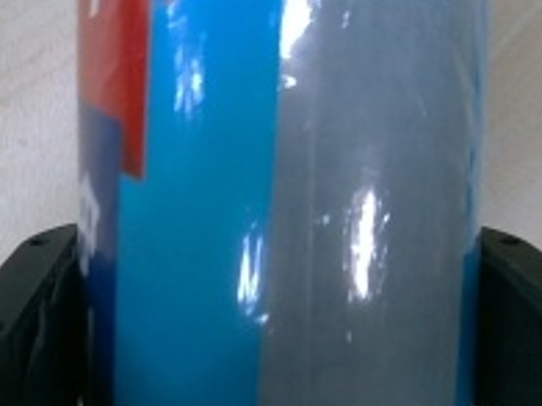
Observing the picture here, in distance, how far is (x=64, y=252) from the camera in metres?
0.084

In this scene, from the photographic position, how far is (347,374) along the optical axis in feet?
0.217

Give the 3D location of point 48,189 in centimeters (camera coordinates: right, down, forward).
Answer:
(-4.4, -0.3, 11.5)

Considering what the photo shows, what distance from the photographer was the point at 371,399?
6.7 centimetres

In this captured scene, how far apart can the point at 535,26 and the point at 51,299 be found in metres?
0.114

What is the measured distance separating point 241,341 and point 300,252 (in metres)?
0.011

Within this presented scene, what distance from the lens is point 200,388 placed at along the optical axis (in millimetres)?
65

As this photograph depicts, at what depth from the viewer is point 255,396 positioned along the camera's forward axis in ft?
0.213

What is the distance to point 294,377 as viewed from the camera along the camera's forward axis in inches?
2.57

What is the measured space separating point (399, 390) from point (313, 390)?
0.033ft

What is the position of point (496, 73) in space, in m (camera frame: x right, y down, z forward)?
(0.047, -0.027, 0.134)

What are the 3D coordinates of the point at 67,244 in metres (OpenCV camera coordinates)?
(-0.030, 0.006, 0.086)

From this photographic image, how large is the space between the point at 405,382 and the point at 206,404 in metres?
0.022

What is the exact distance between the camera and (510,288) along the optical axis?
0.272ft

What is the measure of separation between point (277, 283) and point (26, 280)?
0.035 meters

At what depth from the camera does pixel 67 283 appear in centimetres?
8.0

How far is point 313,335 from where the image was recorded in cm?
6.5

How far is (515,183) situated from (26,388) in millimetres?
110
